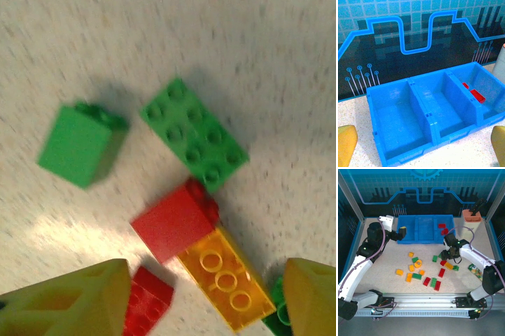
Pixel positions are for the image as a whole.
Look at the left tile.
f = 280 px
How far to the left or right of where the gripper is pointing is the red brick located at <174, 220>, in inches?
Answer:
It comes to 0.7 in to the left.
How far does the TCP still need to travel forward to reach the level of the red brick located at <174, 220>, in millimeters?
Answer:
Looks like 56 mm.
